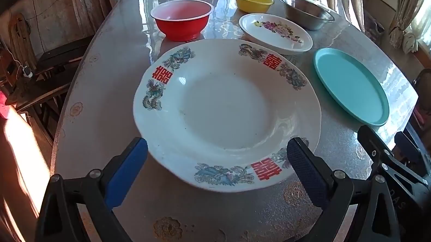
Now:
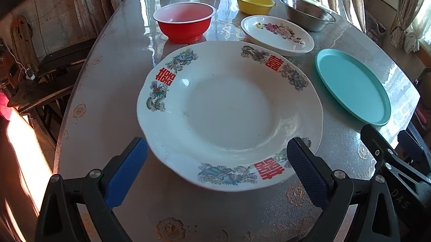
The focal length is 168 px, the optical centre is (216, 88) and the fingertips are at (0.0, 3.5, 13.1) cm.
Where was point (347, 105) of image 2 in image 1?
[345, 105]
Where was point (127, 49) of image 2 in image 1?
[124, 47]
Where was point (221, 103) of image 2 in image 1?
[218, 102]
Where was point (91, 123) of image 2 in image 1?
[87, 122]
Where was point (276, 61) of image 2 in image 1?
[274, 59]
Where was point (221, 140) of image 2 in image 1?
[219, 140]
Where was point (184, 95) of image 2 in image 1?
[181, 93]
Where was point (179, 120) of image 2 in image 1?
[176, 119]
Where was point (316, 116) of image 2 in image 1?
[314, 116]
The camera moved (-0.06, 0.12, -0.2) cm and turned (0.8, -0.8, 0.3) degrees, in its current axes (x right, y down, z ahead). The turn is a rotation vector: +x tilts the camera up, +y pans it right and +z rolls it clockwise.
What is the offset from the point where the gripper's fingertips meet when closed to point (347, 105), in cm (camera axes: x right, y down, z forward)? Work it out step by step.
In image 1: (345, 105)
Lens distortion: too large to triangulate
Depth ≈ 21.0 cm
Right of the camera ≈ 21.3 cm
Down from the camera ≈ 2.7 cm
Offset = (right, down, depth) − fingertips = (21.3, 2.7, 21.0) − (0.0, 3.5, 13.1) = (21.3, -0.8, 7.9) cm
Would closing now pinch that exact spot? no
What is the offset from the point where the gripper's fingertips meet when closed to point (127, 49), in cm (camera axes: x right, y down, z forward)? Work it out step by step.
In image 1: (124, 47)
Lens distortion: too large to triangulate
Depth ≈ 28.2 cm
Right of the camera ≈ -17.0 cm
Down from the camera ≈ -7.4 cm
Offset = (right, down, depth) − fingertips = (-17.0, -7.4, 28.2) − (0.0, 3.5, 13.1) = (-17.0, -10.9, 15.1) cm
Would closing now pinch that exact spot? no
